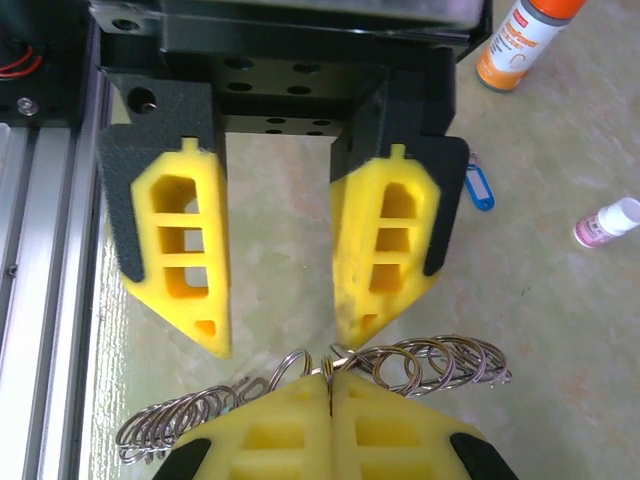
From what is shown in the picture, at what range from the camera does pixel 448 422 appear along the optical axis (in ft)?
0.220

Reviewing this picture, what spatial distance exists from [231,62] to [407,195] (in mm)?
57

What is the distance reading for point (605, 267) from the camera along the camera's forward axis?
35.7 centimetres

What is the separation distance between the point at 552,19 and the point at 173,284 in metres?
0.401

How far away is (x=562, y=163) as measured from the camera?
1.310 ft

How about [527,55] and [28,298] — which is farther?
[527,55]

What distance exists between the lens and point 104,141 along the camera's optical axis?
8.8cm

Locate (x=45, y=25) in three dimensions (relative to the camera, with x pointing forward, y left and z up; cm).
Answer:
(30.6, 22.0, 17.1)

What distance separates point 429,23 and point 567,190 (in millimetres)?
366

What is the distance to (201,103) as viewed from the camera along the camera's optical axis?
9.2 cm

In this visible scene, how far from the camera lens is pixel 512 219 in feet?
1.178

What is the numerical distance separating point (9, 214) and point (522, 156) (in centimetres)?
45.0

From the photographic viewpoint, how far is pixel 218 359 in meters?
0.265

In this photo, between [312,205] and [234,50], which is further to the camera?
[312,205]

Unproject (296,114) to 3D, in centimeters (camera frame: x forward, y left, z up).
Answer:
(12.6, 0.9, 4.1)

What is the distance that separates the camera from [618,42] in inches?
19.93

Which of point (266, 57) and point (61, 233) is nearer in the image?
point (266, 57)
